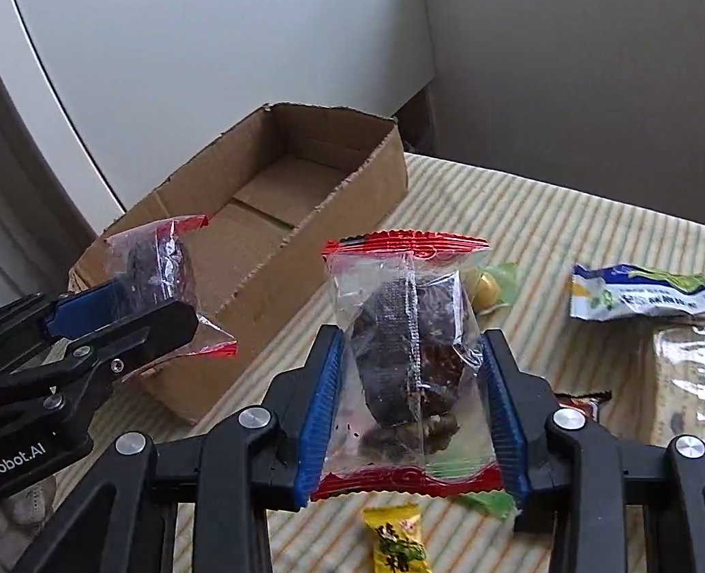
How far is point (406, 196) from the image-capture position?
0.34 m

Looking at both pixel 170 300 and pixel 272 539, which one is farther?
pixel 272 539

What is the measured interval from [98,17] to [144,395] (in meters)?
0.32

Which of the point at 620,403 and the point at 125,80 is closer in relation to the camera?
the point at 620,403

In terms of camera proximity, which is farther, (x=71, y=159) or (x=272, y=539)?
(x=71, y=159)

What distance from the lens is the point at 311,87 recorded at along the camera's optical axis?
1.699 feet

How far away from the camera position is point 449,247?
0.13m

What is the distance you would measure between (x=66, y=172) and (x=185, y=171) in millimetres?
118

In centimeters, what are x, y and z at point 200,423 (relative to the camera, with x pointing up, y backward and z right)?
(-9.0, -25.0, -10.0)

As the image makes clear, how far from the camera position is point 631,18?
42.6cm

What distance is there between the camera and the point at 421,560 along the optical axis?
6.59 inches

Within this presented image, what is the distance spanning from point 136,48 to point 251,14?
15.0cm

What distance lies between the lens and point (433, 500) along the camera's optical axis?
190 mm

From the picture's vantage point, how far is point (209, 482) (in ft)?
0.20

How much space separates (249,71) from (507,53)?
457 millimetres

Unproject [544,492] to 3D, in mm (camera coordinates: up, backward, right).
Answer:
(-37, -62, 32)

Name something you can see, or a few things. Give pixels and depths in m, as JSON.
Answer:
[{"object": "cardboard box", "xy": [266, 237], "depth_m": 0.344}]

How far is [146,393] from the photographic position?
0.27m
